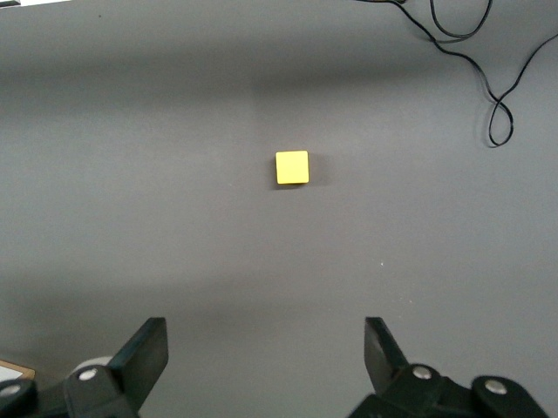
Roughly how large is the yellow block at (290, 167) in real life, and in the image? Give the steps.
True span ≈ 4.9 cm
Edge pixels: (276, 168), (307, 166)
Apparent span = √((307 - 276)² + (168 - 166)²) = 31 px
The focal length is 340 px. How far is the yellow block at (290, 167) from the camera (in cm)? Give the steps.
Depth = focal length · true span / apparent span = 340 · 4.9 / 31 = 53.7 cm
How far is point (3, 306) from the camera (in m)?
0.65
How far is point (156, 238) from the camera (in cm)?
61.4
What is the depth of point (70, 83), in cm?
59.2
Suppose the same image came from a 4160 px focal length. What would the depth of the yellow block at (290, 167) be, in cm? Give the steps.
Depth = focal length · true span / apparent span = 4160 · 4.9 / 31 = 657.5 cm
